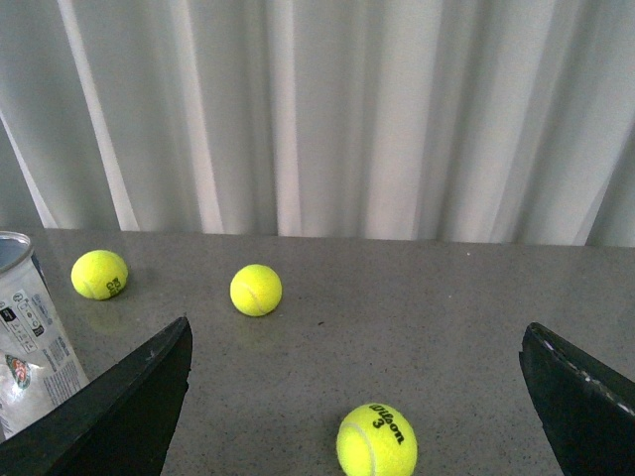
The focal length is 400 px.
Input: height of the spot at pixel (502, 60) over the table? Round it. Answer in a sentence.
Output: It's 0.31 meters up.
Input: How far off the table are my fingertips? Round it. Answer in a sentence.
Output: The drop is 0.28 meters.
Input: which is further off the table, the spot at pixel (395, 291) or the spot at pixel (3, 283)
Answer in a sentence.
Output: It's the spot at pixel (3, 283).
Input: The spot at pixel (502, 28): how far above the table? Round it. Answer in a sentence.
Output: It's 0.35 meters up.
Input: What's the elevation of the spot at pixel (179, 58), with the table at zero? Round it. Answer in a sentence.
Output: Its height is 0.30 meters.
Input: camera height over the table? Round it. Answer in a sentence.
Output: The camera is at 0.35 meters.
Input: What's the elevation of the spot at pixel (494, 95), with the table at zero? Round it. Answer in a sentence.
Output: It's 0.26 meters up.
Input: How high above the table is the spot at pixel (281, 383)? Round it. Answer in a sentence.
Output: It's 0.00 meters up.
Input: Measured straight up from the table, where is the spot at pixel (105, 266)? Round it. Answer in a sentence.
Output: It's 0.05 meters up.
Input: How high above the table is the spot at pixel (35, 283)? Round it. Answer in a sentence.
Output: It's 0.19 meters up.
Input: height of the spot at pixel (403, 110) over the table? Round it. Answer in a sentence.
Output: Its height is 0.24 meters.
